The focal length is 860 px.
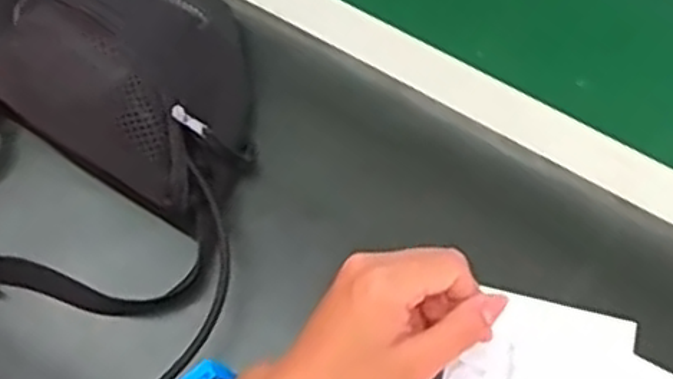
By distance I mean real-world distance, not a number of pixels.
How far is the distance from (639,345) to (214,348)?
244mm

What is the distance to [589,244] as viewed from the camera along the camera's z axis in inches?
20.02

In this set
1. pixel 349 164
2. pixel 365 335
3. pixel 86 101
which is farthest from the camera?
pixel 349 164

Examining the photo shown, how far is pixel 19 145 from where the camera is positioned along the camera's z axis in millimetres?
535

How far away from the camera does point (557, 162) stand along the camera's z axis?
0.54m

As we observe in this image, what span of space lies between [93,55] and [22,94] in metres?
0.05

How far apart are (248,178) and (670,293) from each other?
9.90 inches

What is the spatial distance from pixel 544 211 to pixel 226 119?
19.7 cm

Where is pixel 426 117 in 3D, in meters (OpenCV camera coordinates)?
(0.057, -0.046, 0.549)

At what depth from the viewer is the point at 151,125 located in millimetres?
471

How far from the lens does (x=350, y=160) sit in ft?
1.75

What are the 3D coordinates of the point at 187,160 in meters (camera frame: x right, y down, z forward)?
(-0.083, -0.017, 0.480)

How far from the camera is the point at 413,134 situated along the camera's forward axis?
543 millimetres

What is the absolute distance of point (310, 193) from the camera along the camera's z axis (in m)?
0.53

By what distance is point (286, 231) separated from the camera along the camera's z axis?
533mm

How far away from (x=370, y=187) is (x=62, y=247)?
0.643ft

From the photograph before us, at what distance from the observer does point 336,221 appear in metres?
0.53

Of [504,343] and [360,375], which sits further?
[504,343]

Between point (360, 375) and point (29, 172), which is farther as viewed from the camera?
point (29, 172)

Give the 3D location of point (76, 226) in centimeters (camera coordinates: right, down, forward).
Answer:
(-16.3, 2.2, 54.4)

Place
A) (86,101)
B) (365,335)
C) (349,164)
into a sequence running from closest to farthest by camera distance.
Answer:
(365,335)
(86,101)
(349,164)

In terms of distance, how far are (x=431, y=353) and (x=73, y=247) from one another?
24.3 centimetres
